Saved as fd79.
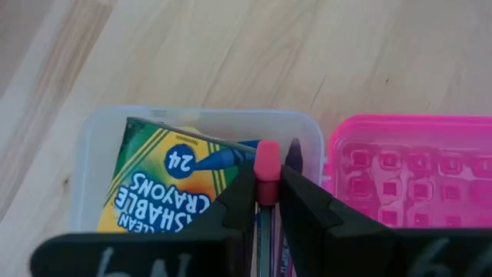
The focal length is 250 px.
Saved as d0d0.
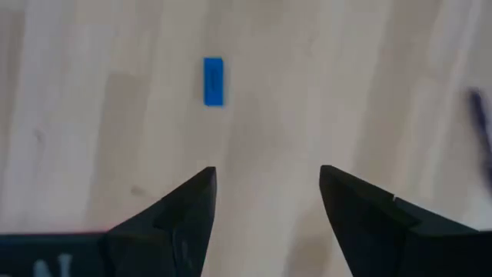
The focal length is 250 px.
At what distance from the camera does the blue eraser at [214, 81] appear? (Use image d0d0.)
26.0 cm

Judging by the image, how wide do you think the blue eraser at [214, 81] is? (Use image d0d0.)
2.2 cm

